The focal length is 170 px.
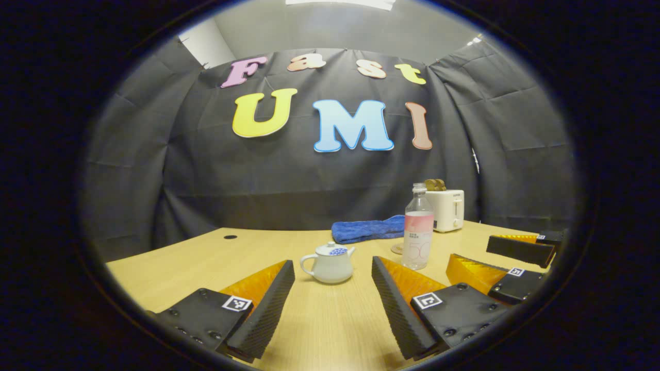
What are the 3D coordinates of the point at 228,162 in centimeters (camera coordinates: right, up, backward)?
(-49.4, 16.1, -68.8)

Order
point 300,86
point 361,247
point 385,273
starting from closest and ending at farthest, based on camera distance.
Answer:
point 385,273, point 361,247, point 300,86

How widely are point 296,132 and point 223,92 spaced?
2.184 ft

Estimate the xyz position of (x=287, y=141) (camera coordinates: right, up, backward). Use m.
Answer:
(-0.193, 0.265, -0.717)

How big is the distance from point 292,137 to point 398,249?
0.672 meters

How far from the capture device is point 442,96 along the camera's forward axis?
767 millimetres

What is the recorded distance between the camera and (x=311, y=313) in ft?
0.598

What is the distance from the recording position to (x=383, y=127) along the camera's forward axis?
0.735 metres

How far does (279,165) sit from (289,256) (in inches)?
18.30

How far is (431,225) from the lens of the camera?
0.282 meters

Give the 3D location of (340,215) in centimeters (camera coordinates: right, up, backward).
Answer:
(4.7, -12.1, -71.8)

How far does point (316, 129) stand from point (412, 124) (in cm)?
52.1

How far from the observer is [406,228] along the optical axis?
30.4 cm

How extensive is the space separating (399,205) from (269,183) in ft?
2.016

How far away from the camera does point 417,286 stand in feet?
0.263

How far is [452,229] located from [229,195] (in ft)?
3.221

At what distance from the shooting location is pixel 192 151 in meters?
0.674

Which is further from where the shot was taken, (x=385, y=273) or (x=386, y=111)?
(x=386, y=111)

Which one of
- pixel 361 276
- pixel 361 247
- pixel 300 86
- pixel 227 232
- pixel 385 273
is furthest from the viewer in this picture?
pixel 300 86

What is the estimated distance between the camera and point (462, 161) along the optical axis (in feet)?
2.464

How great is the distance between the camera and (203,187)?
0.674 metres

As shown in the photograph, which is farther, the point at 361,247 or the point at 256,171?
the point at 256,171

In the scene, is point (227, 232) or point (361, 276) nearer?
point (361, 276)
